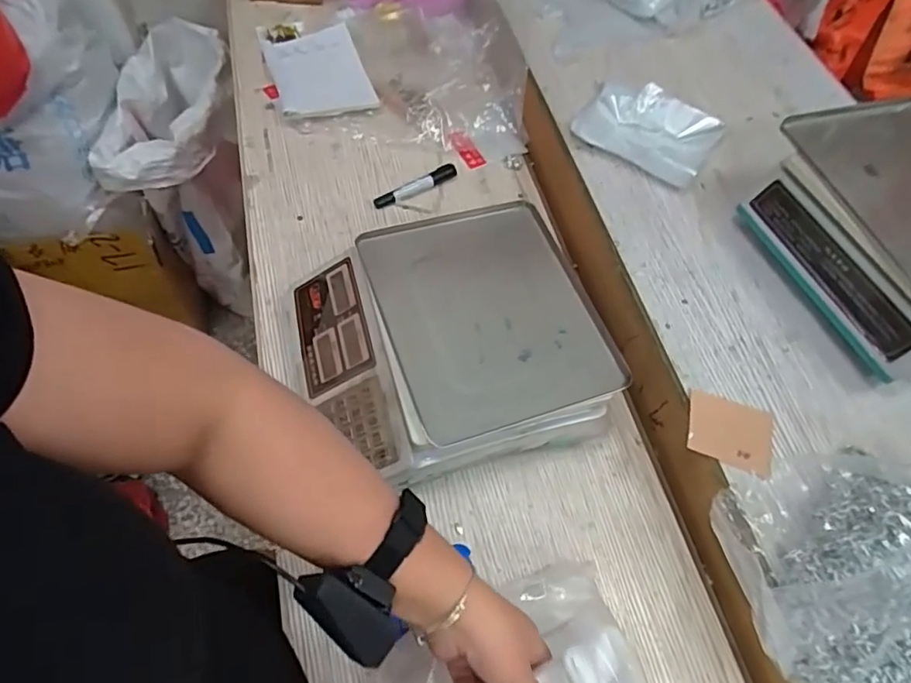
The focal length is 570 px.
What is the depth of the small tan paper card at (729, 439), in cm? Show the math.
Edge pixels: (689, 419), (772, 447)
True size ≈ 9.2 cm
Size in the image = √((772 - 689)² + (447 - 419)²) = 88 px
Depth = focal length · true size / size in the image = 570 · 9.2 / 88 = 59.6 cm
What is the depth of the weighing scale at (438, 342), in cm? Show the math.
Edge pixels: (298, 388), (597, 312)
True size ≈ 34.3 cm
Size in the image = √((597 - 298)² + (388 - 312)²) = 309 px
Depth = focal length · true size / size in the image = 570 · 34.3 / 309 = 63.3 cm
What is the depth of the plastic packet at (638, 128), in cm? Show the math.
Edge pixels: (592, 99), (706, 162)
True size ≈ 18.5 cm
Size in the image = √((706 - 592)² + (162 - 99)²) = 130 px
Depth = focal length · true size / size in the image = 570 · 18.5 / 130 = 81.1 cm
